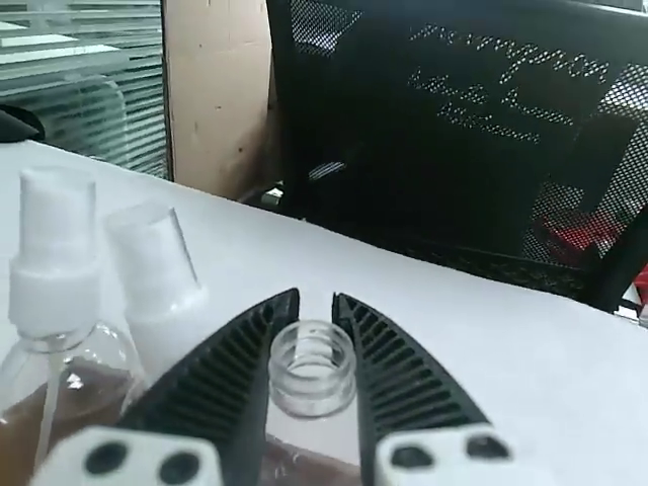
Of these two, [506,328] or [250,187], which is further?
[250,187]

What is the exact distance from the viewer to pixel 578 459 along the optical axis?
10.05 inches

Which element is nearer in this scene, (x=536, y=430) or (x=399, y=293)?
(x=536, y=430)

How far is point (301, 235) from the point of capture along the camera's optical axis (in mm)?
432

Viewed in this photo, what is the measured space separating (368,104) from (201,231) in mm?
218

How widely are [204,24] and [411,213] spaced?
30.37 inches

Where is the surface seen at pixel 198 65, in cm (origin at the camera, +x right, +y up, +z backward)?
(-30.7, 40.7, -104.5)

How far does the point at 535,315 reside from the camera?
0.37 metres

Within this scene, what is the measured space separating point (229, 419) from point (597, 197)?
48.4cm

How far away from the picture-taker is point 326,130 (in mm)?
517

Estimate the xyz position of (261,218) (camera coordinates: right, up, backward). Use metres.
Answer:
(-0.071, 0.025, -0.452)

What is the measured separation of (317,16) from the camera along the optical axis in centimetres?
45.9

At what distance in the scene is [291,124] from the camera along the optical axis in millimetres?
528

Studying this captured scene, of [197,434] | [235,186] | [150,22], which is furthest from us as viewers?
[235,186]

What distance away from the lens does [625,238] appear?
1.557 ft

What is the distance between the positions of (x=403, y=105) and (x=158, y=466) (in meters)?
0.45

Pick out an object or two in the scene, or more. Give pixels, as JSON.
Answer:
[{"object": "tall capped bottle", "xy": [56, 273]}]

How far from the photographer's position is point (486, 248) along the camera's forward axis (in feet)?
1.71
